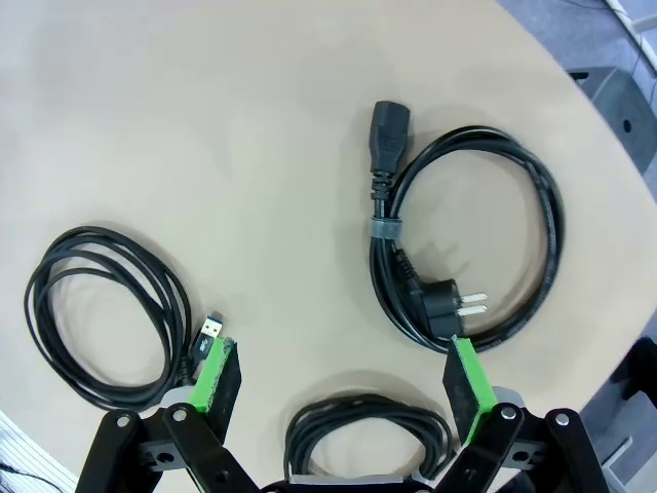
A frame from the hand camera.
Prompt: Give the depth of the spot at pixel (481, 99) relative to the camera. Answer in mm. Just the number.
Response: 223

Prompt: The spot at pixel (177, 247) is how far from the camera? Answer in mm. Just the number.
Response: 239

Prompt: distance from camera to the spot at pixel (280, 173)? Answer in mm. Just the number.
Response: 231

Prompt: How far is the spot at pixel (543, 33) from me, looking through this camera? Answer in mm. Just the number.
Response: 976

Prompt: Judge whether the spot at pixel (501, 297) lies more than 140 mm away from the camera.
Response: Yes

Prompt: depth from camera for the spot at pixel (343, 356)
Answer in mm. Just the number.
Response: 260

Prompt: Along the viewing direction, how far away is the spot at pixel (495, 36)? Answer in mm. Just the number.
Response: 212

